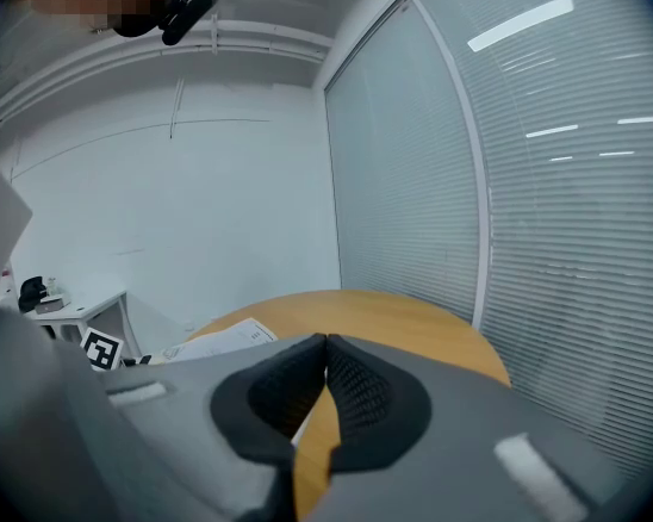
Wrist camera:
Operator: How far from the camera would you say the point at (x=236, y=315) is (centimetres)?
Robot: The point at (x=236, y=315) sits about 75 centimetres away.
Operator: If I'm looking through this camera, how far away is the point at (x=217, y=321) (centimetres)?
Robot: Somewhere near 69 centimetres.
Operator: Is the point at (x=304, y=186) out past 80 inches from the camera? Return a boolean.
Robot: False
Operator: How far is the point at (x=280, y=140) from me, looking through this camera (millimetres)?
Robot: The point at (x=280, y=140) sits about 1434 millimetres away.
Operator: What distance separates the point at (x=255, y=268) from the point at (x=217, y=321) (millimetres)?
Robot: The distance is about 830 millimetres.
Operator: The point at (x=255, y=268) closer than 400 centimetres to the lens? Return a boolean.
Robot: True
